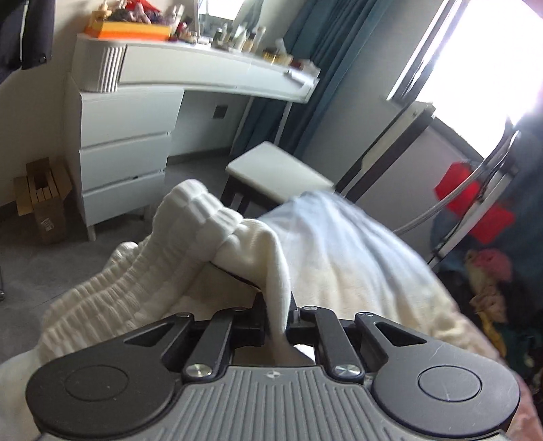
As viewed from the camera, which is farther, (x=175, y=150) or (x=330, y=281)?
(x=175, y=150)

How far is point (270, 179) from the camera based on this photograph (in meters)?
0.937

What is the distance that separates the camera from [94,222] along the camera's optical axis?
2.761 feet

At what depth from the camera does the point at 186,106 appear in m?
1.238

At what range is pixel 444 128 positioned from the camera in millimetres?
1069

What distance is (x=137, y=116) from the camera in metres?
0.688

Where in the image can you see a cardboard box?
(44, 200)

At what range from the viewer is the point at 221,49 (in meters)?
0.808

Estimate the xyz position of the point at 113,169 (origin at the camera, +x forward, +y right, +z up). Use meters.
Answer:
(0.760, -0.577, 0.243)

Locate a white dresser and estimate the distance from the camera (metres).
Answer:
(126, 153), 0.758 metres

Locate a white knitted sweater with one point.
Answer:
[244, 244]

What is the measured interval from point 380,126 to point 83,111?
1.458 meters

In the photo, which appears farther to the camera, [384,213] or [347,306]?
[384,213]

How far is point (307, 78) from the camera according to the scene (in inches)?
45.29

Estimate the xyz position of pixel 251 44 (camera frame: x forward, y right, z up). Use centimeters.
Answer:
(101.8, -11.3, 98.1)

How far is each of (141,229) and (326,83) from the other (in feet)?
4.219

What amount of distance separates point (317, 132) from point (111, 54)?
1317 mm

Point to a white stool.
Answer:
[275,173]

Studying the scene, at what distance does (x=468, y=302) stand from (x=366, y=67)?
1369 mm

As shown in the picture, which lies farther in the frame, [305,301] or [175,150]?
[175,150]

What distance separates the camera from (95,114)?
1.835 ft
